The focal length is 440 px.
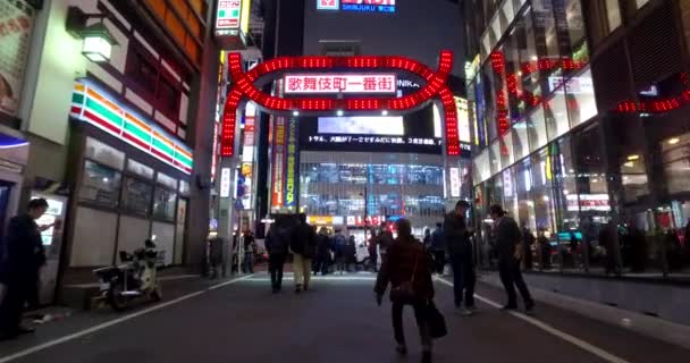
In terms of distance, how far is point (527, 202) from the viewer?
12781 millimetres

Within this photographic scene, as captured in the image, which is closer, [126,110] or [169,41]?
[126,110]

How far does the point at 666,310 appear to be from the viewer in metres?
6.33

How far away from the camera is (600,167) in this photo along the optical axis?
29.7ft

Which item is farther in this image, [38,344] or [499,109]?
[499,109]

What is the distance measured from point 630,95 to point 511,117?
5.79 metres

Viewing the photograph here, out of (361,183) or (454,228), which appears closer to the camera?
(454,228)

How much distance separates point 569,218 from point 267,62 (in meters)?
12.2

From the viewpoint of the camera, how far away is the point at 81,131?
867 cm

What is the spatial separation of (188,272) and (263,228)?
38.6m

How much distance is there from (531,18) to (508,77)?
2.22 meters

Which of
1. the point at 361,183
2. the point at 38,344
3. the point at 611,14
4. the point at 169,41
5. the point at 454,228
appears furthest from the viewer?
the point at 361,183

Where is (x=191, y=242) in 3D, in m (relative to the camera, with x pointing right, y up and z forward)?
(-5.12, -2.02, 14.49)

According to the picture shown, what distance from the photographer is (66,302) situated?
25.3ft

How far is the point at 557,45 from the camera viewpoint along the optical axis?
11.0 meters

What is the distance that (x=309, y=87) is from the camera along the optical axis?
17.0 m

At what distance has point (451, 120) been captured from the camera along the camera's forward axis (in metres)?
16.1

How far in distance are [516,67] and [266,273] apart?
11.6 metres

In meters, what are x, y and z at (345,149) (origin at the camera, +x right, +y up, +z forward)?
(0.09, 5.02, 67.56)

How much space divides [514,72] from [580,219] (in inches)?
234

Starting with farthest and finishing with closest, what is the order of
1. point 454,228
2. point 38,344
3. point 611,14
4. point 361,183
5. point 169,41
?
point 361,183 > point 169,41 > point 611,14 > point 454,228 > point 38,344

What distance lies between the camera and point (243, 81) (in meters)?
16.8

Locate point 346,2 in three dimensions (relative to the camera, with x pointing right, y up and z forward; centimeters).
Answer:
(12, 1241, 3020)
